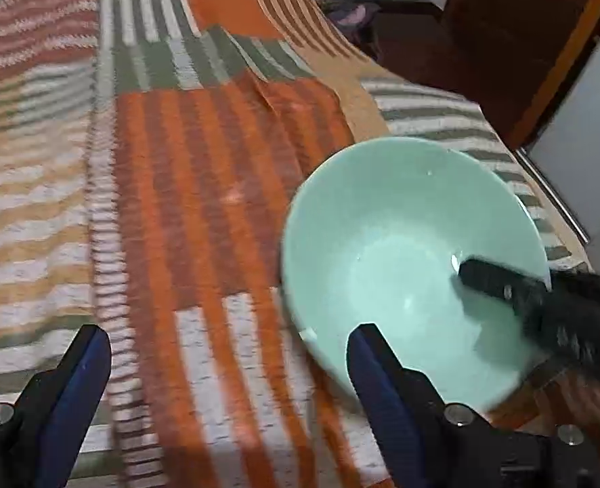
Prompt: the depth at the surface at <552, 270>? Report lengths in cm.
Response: 20.1 centimetres.

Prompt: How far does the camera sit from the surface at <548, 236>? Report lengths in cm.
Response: 28.5 centimetres.

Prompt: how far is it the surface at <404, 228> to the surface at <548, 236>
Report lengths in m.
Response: 0.145 metres.

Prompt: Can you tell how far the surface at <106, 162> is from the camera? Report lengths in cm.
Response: 22.7 centimetres.

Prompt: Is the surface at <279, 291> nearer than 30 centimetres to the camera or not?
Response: Yes.

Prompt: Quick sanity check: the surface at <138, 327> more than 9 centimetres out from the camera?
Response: Yes.

